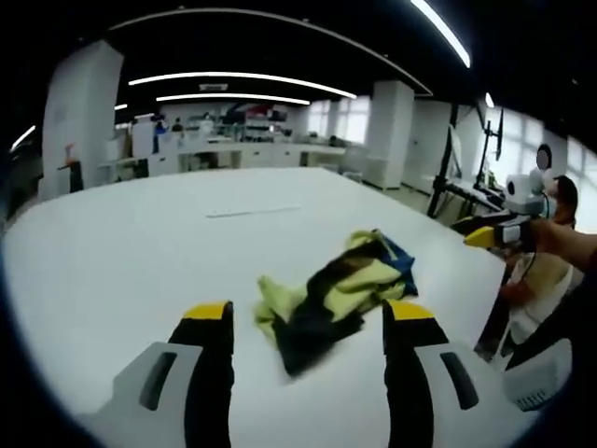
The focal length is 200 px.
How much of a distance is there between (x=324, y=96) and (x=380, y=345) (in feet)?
22.094

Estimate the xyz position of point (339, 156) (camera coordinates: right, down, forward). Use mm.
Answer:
(564, -1113, 3332)

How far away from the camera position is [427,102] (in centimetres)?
373.0

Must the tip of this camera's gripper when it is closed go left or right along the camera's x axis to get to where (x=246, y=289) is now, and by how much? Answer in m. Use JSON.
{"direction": "left", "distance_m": 0.089}

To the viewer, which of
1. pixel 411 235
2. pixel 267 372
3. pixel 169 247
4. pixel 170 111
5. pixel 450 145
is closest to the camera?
pixel 267 372

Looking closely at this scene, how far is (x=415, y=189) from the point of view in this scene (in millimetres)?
4468

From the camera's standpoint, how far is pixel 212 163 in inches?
169.35

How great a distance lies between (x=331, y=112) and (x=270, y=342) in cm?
630.9

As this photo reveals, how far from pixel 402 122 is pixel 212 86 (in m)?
5.445

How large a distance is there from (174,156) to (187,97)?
15.051ft

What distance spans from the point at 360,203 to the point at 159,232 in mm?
649

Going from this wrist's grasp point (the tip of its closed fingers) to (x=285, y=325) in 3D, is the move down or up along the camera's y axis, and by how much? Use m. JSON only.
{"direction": "down", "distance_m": 0.069}

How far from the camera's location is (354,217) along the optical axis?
0.577m

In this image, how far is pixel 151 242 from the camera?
33.7cm

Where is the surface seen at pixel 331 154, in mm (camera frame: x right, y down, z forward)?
(447, -1182, 3445)

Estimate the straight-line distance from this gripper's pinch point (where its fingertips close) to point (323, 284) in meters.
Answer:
0.129

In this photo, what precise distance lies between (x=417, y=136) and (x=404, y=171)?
3.323ft

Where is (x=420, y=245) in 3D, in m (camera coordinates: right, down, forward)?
(0.295, 0.068, 0.454)

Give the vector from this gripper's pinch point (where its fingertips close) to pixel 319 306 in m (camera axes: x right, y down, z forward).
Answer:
(0.018, 0.057, 0.105)

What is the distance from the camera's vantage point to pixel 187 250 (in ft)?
1.112

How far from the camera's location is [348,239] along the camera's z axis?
0.453 meters

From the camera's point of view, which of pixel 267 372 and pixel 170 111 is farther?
pixel 170 111

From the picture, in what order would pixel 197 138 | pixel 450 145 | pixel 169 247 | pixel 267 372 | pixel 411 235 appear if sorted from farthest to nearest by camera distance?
pixel 197 138 → pixel 450 145 → pixel 411 235 → pixel 169 247 → pixel 267 372

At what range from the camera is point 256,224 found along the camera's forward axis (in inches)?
18.72

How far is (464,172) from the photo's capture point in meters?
3.317

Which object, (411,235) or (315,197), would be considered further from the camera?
(315,197)

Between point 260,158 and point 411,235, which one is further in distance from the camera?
point 260,158
